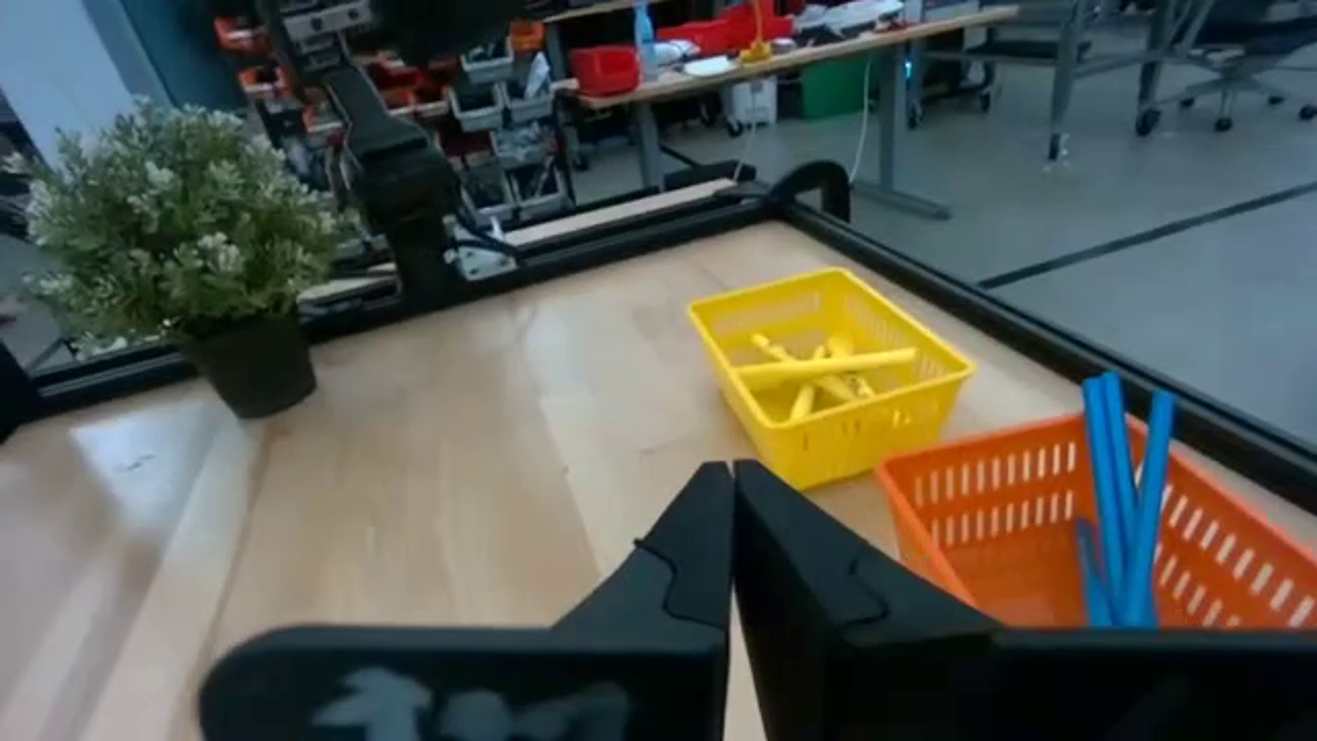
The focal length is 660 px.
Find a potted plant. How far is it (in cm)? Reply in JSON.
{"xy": [180, 227], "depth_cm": 41.3}
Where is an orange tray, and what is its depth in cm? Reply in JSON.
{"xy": [990, 495], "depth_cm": 29.3}
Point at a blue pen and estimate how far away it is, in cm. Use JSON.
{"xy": [1136, 608], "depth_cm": 22.3}
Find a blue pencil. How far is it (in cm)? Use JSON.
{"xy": [1122, 470], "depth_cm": 26.0}
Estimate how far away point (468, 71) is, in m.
2.03
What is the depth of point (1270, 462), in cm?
30.4
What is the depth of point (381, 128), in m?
0.58
